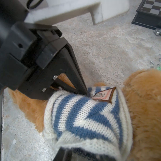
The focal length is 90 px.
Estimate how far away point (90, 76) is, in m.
0.245
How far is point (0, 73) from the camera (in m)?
0.068
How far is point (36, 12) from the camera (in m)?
0.075
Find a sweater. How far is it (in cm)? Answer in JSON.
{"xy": [83, 118], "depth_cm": 8.1}
